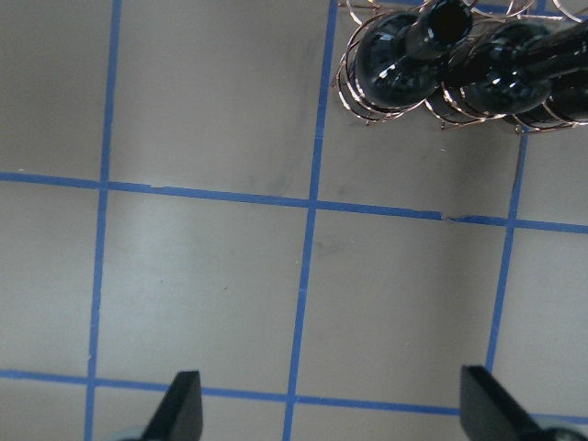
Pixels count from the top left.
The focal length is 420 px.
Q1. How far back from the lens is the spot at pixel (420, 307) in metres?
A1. 0.513

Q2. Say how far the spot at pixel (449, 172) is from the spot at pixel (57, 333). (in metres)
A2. 0.506

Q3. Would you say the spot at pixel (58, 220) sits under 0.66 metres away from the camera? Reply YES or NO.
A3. YES

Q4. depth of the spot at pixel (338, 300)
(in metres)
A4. 0.511

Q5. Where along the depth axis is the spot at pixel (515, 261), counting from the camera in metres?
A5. 0.509

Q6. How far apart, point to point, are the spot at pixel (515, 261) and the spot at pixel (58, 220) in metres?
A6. 0.545

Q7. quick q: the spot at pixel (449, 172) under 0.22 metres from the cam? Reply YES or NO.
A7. NO

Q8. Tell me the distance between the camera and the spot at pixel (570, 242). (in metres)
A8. 0.507

